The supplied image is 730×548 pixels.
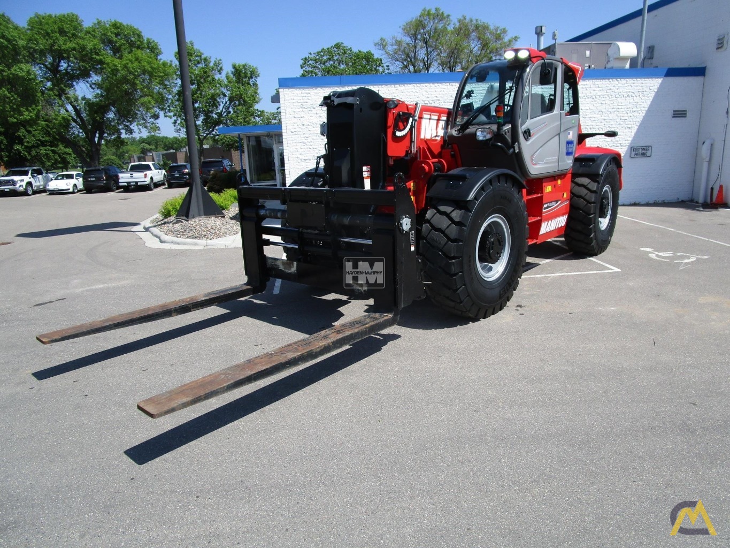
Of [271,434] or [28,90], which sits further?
[28,90]

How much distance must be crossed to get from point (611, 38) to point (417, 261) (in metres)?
20.0

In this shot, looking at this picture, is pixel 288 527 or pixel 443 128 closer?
pixel 288 527

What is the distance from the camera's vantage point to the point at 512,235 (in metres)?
5.91

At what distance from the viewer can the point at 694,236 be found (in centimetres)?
1027

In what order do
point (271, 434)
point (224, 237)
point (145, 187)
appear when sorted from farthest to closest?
point (145, 187) → point (224, 237) → point (271, 434)

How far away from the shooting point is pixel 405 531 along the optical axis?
265cm

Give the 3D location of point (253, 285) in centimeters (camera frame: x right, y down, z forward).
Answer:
(-131, 13, 590)

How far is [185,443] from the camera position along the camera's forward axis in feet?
11.5

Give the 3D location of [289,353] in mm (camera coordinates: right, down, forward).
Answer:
(-558, 588, 3729)

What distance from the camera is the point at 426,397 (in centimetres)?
403

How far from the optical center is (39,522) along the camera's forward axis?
282 centimetres

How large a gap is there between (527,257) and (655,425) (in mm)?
5382

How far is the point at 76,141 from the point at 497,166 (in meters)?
46.9

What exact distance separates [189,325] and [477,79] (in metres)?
4.75

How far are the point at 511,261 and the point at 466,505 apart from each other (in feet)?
11.8

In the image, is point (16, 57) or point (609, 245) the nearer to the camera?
point (609, 245)

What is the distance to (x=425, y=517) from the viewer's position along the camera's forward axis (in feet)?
9.00

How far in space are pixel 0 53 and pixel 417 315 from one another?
149 feet

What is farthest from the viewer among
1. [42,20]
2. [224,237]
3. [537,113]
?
[42,20]

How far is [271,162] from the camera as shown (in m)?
22.8

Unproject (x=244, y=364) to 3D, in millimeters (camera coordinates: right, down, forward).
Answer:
(-862, 642, 3592)

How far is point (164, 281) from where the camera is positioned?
8.01 metres
